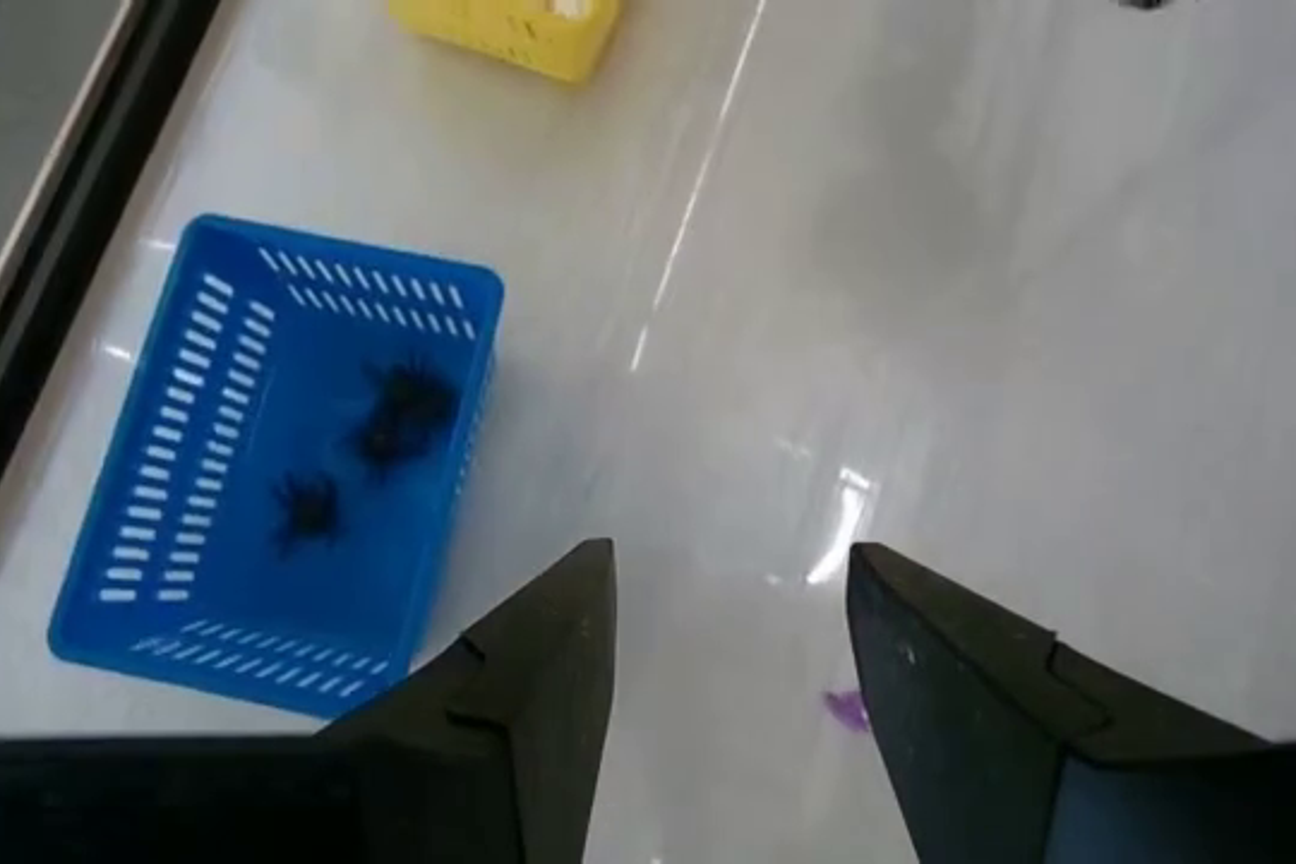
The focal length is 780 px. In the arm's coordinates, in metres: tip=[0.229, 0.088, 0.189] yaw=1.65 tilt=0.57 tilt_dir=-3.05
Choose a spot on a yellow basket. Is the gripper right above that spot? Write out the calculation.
Yellow basket: at (565, 37)
Where the gripper would land: (698, 598)
Offset right in the picture ≈ -0.050 m
Offset up in the picture ≈ 0.212 m
Picture right, in the arm's axes = (cos(yaw), sin(yaw)) = (cos(1.65), sin(1.65)) = (-0.079, 0.997)
Picture up, in the arm's axes = (-sin(yaw), cos(yaw)) = (-0.997, -0.079)
Move = offset right × picture right + offset up × picture up = -0.050 × (-0.079, 0.997) + 0.212 × (-0.997, -0.079) = (-0.207, -0.067) m
New position = tip + move = (0.229, 0.088) + (-0.207, -0.067) = (0.022, 0.021) m
Distance to move = √((-0.207)² + (-0.067)²) = 0.218 m
Lined up (within 0.02 m)? 0.218 ≥ 0.02, so no
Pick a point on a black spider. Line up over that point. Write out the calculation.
Black spider: at (308, 495)
Where the gripper would land: (698, 598)
Offset right in the picture ≈ -0.151 m
Offset up in the picture ≈ 0.039 m
Picture right, in the arm's axes = (cos(yaw), sin(yaw)) = (cos(1.65), sin(1.65)) = (-0.079, 0.997)
Picture up, in the arm's axes = (-sin(yaw), cos(yaw)) = (-0.997, -0.079)
Move = offset right × picture right + offset up × picture up = -0.151 × (-0.079, 0.997) + 0.039 × (-0.997, -0.079) = (-0.027, -0.154) m
New position = tip + move = (0.229, 0.088) + (-0.027, -0.154) = (0.202, -0.066) m
Distance to move = √((-0.027)² + (-0.154)²) = 0.156 m
Lined up to begin with (within 0.02 m)? 0.156 ≥ 0.02, so no
